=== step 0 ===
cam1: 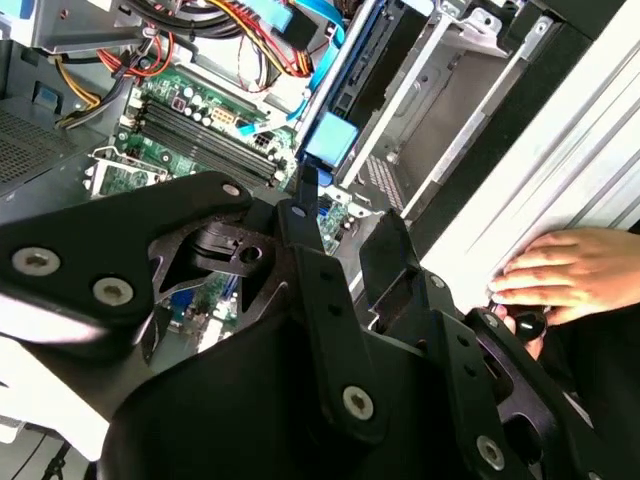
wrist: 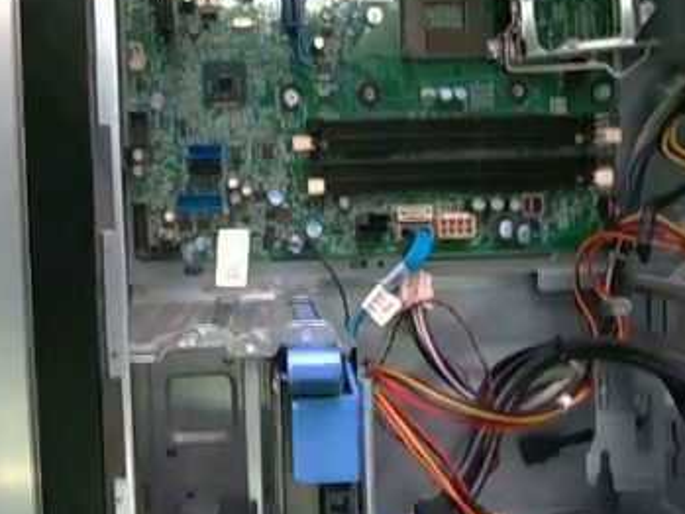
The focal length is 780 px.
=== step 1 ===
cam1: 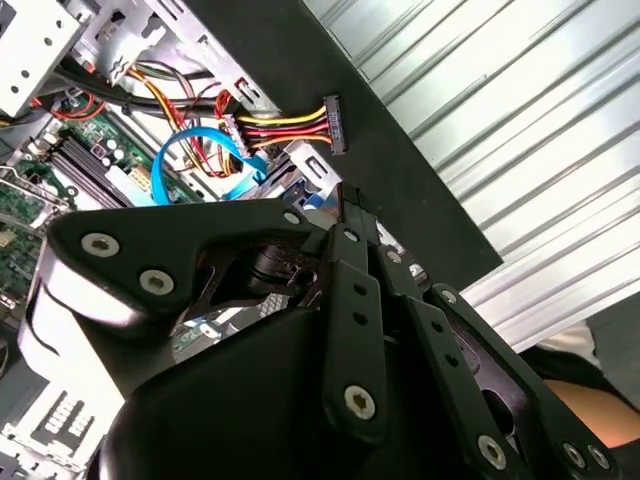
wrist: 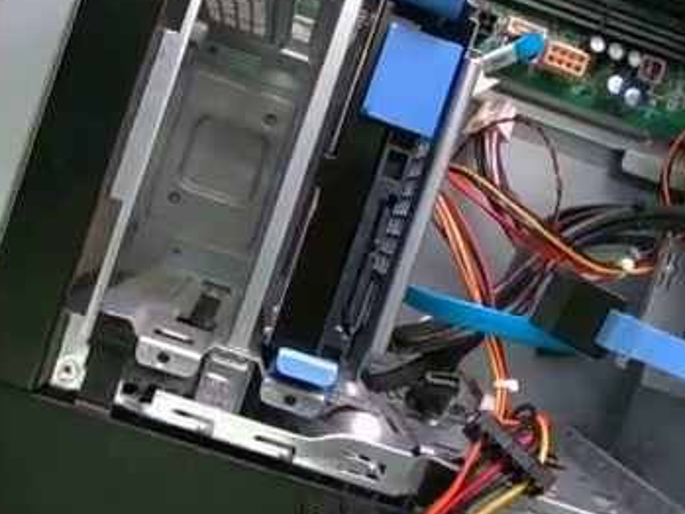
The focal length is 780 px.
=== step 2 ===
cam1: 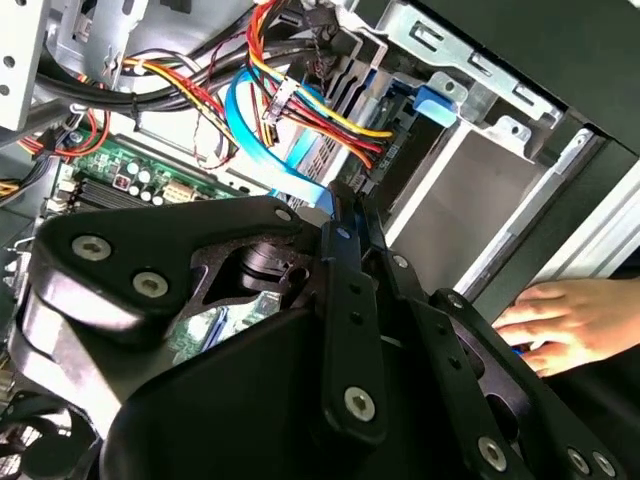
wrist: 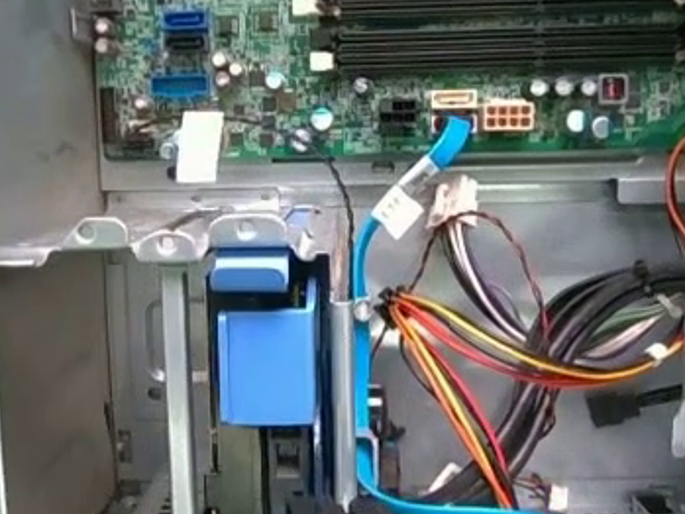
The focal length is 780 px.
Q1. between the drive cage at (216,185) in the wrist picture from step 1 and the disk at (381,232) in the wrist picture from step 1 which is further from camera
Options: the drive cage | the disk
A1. the drive cage

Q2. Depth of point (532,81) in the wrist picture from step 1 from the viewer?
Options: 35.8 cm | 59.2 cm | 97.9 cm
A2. 35.8 cm

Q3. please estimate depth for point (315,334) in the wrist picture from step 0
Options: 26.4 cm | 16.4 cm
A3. 26.4 cm

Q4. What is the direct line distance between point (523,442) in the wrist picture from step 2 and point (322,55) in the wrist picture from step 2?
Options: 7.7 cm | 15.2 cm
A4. 15.2 cm

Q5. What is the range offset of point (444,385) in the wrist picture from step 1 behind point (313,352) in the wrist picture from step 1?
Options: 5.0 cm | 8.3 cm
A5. 8.3 cm

